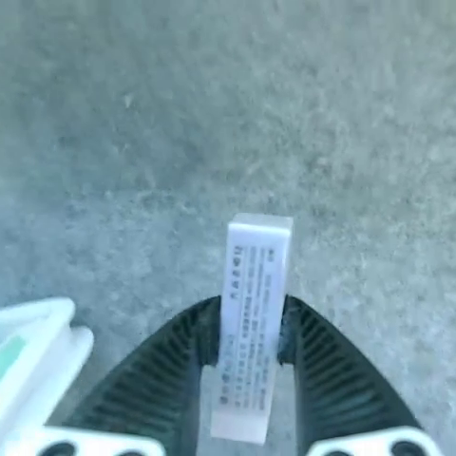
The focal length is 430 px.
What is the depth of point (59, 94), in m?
0.201
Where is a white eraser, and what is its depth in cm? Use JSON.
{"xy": [252, 304], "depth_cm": 11.5}
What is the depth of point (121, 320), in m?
0.207
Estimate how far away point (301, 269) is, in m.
0.196
